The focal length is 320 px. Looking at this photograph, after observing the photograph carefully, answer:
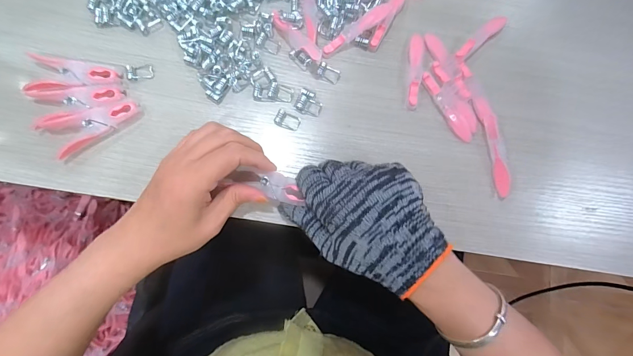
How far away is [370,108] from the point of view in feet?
1.044

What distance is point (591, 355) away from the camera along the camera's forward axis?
3.333 ft

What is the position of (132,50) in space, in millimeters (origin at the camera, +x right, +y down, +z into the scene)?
(-177, -122, 311)

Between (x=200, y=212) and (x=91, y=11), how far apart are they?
23.5 cm

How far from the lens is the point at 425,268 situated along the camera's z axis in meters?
0.234

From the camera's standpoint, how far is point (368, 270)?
0.813ft

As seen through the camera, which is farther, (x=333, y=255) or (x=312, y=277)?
(x=312, y=277)

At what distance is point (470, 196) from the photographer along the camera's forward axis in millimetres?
308

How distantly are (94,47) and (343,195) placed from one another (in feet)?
0.916

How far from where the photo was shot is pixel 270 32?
32.0cm

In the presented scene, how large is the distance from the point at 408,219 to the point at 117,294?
0.743 feet

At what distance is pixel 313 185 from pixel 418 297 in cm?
11.6

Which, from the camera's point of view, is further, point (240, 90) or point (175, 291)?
point (175, 291)

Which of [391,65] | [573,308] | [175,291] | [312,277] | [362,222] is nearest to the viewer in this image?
[362,222]

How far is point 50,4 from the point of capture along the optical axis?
0.312 metres

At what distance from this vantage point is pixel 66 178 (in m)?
0.288

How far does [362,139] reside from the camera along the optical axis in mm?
309

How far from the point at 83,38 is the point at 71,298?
0.776ft

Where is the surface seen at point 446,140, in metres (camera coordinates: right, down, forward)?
(0.127, -0.037, 0.315)

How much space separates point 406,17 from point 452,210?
201 mm

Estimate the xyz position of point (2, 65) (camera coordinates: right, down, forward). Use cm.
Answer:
(-30.0, -10.8, 31.0)

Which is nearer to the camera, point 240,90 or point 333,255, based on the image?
point 333,255

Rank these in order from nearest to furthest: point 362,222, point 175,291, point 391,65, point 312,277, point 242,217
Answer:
point 362,222 < point 242,217 < point 391,65 < point 175,291 < point 312,277
